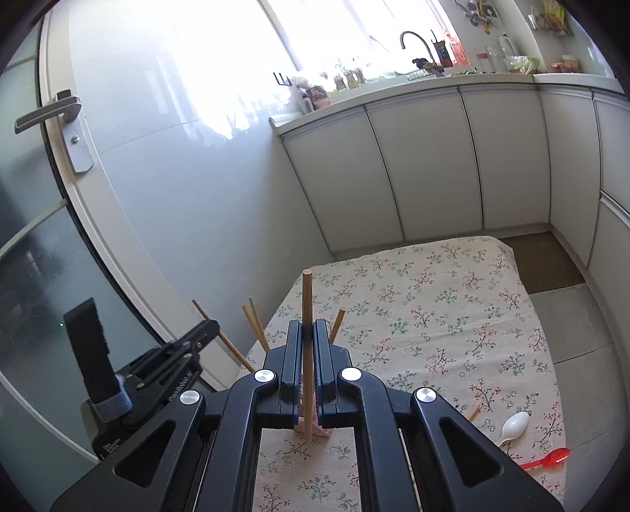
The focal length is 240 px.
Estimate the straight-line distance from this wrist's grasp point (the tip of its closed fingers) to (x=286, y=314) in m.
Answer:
0.489

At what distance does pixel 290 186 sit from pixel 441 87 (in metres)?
0.785

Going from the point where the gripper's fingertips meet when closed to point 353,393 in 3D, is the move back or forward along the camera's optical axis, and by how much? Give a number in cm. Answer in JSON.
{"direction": "back", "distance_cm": 5.7}

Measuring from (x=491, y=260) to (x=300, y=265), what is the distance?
73.6 centimetres

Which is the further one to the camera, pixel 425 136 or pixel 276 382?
pixel 425 136

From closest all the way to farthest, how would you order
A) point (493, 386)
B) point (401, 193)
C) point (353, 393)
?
point (353, 393) → point (493, 386) → point (401, 193)

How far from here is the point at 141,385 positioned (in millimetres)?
143

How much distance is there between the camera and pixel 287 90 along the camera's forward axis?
1101mm

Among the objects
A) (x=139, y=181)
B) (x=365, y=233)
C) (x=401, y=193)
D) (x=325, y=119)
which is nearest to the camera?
(x=139, y=181)

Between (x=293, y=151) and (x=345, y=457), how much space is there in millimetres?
1101

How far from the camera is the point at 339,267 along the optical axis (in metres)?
0.695

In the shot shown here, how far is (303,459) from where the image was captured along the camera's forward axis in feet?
0.958

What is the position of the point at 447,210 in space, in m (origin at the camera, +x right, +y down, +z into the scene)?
(0.622, -0.245, 0.922)

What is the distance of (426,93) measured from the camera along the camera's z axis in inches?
26.20

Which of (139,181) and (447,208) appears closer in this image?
(139,181)

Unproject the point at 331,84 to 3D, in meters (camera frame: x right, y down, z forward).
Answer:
(0.151, -1.150, 1.216)

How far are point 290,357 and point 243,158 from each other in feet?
2.693

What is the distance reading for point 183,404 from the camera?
60mm

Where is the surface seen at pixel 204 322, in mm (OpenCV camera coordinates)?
(-111, 61, 239)

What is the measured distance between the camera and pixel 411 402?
0.064m

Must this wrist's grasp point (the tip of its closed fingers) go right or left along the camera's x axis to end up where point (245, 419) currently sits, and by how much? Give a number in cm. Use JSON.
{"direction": "left", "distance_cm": 1.9}

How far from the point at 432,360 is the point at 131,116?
84.6 centimetres

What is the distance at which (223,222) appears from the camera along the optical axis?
2.208ft

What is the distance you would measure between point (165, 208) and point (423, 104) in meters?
0.948

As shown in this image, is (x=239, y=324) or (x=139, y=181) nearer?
(x=139, y=181)

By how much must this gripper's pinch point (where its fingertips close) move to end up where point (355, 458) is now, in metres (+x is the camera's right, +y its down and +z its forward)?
(0.070, 0.248, 0.139)

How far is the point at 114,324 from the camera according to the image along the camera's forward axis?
286 millimetres
